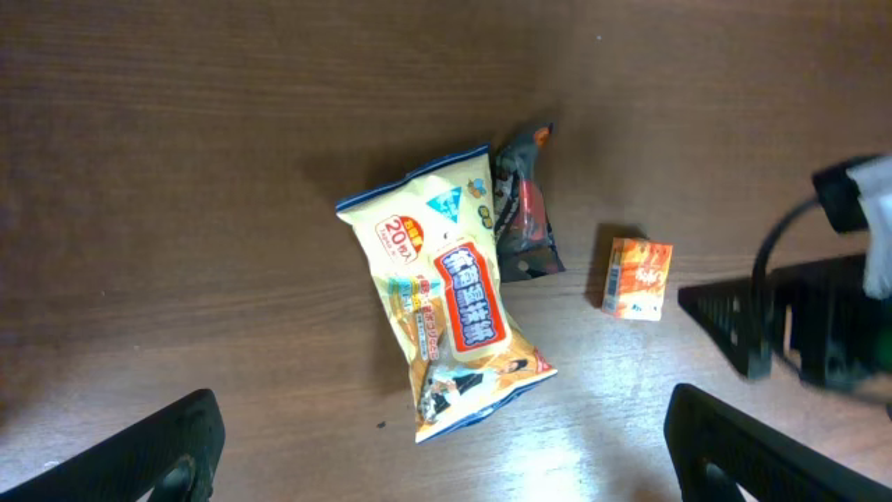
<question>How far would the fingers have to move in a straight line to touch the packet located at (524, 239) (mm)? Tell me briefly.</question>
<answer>The packet located at (524, 239) sits 302mm from the gripper's fingertips.</answer>
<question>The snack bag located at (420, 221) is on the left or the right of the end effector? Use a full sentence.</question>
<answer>Relative to the end effector, the snack bag located at (420, 221) falls on the left.</answer>
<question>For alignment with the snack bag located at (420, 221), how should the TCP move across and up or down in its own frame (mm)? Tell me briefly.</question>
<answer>The gripper should go 22mm left and 64mm down.</answer>
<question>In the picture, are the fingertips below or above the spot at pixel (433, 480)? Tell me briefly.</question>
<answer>The fingertips appear above the spot at pixel (433, 480) in the picture.</answer>
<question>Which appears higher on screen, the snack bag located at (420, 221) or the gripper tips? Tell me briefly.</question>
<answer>The snack bag located at (420, 221) is higher in the image.</answer>
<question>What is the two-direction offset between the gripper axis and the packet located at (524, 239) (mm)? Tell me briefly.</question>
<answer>It's 66mm right and 88mm down in the gripper's frame.</answer>
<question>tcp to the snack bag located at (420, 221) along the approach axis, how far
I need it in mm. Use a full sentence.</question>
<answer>To be level with the snack bag located at (420, 221), the gripper must still advance 263mm.</answer>
